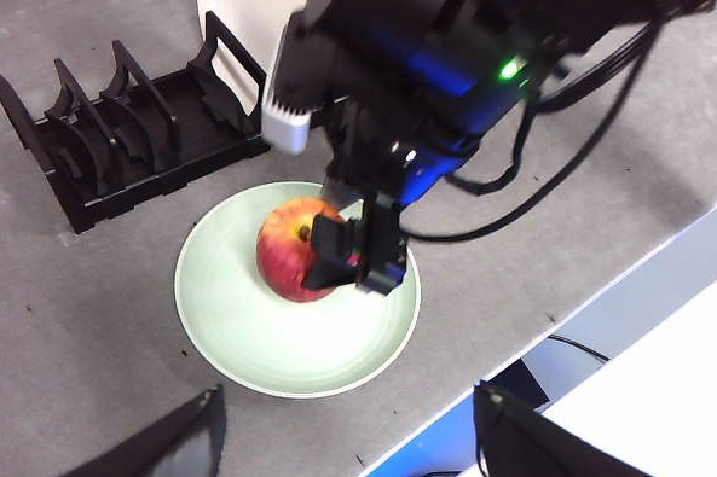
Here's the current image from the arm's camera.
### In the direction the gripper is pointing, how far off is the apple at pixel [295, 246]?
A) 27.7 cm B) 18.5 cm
A

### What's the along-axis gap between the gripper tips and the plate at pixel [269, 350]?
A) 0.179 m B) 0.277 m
B

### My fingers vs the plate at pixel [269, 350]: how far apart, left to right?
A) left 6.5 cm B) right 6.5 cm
A

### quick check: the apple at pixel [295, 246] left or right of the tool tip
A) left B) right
A

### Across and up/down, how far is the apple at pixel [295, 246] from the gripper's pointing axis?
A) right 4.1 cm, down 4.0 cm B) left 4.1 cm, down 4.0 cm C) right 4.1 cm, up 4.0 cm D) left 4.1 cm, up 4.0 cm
B

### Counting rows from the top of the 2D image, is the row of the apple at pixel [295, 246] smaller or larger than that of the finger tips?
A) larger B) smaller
B

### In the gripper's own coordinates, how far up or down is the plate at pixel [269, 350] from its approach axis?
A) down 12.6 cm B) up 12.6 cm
A

